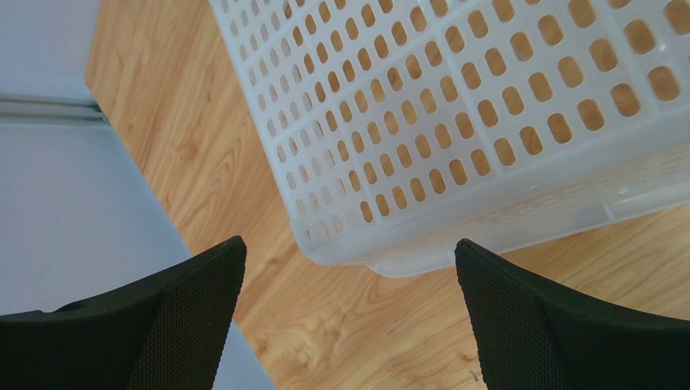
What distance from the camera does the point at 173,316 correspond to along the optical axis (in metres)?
0.088

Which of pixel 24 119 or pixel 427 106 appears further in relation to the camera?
pixel 24 119

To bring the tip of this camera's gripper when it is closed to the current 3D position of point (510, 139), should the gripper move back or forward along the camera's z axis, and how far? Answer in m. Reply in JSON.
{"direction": "back", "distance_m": 0.023}

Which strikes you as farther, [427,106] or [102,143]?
[102,143]

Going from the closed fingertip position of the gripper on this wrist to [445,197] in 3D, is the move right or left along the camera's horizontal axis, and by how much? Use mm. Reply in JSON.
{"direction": "right", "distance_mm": 39}

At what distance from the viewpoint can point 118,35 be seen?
46.4cm

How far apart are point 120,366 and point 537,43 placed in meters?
0.146

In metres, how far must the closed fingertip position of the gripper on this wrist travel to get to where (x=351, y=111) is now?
0.060

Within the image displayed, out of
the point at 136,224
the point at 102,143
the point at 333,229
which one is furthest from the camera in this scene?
the point at 102,143

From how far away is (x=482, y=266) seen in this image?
11.8 cm

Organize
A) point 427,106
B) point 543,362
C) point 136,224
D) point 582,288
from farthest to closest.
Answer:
point 136,224, point 582,288, point 427,106, point 543,362

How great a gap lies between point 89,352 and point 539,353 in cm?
9.3

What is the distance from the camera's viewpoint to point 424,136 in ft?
0.478

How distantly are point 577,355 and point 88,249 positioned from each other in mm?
509

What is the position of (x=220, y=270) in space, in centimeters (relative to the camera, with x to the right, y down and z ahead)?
(-4.5, 2.5, 11.9)

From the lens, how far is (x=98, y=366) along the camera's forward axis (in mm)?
63

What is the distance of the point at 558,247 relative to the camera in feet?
0.699

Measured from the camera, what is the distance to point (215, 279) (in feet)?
0.376

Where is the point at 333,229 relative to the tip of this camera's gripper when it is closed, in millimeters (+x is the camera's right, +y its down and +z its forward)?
(-8, -3, 29)

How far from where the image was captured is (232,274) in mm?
130

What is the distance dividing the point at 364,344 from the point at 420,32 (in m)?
0.257

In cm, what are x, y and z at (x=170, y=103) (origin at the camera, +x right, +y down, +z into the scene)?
(-21.7, -11.4, 41.9)

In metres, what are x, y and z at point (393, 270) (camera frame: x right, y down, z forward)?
(0.033, 0.057, 0.277)

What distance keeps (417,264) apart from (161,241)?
1.236ft

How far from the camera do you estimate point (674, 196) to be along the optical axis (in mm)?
179

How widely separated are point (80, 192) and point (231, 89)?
28.5 centimetres

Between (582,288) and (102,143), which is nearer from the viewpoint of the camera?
(582,288)
